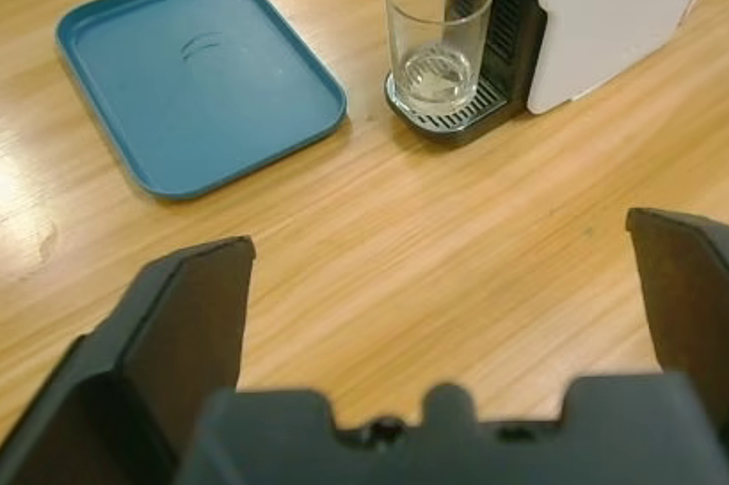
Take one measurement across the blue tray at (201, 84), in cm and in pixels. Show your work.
True span ≈ 17.3 cm
Edges: (101, 121), (290, 26)
Apparent span = √((290 − 101)² + (121 − 26)²) = 212 px
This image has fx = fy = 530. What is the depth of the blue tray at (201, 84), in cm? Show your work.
Depth = focal length × true span / apparent span = 530 × 17.3 / 212 = 43.2 cm
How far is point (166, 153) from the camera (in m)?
0.400
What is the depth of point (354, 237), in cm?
37.8
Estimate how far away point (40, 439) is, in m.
0.064
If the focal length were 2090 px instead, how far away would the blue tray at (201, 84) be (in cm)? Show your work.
Depth = focal length × true span / apparent span = 2090 × 17.3 / 212 = 170.6 cm
